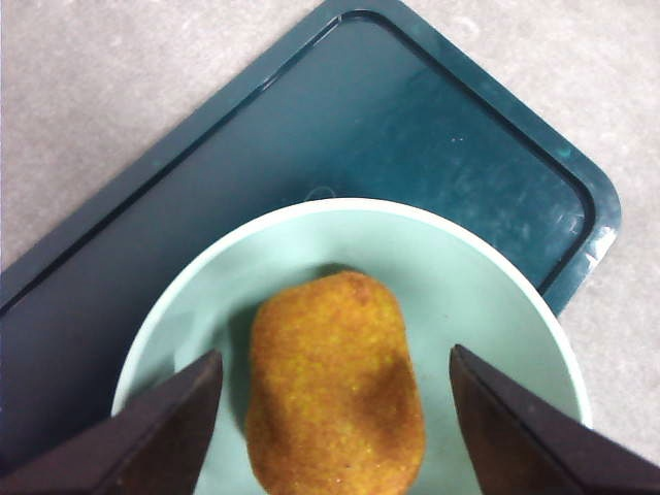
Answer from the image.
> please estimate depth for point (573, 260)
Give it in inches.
7.7 inches.
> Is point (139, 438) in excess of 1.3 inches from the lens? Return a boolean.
True
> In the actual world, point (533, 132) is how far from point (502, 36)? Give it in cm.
5.6 centimetres.
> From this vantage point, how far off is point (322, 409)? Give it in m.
0.127 metres.
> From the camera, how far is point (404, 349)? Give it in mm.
145 millimetres.
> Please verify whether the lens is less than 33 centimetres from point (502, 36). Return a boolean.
True
